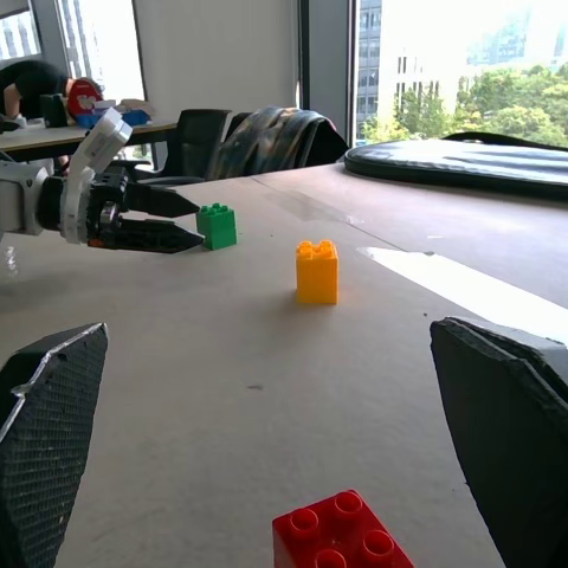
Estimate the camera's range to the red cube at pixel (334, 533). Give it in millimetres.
Around 143mm
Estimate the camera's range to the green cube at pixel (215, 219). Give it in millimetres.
Around 471mm
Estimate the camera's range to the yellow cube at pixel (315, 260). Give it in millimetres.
Around 343mm
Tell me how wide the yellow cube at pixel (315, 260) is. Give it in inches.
Around 1.1in
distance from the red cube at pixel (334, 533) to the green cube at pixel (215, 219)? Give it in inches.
Around 14.2in
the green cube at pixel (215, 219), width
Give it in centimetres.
Around 3.9cm
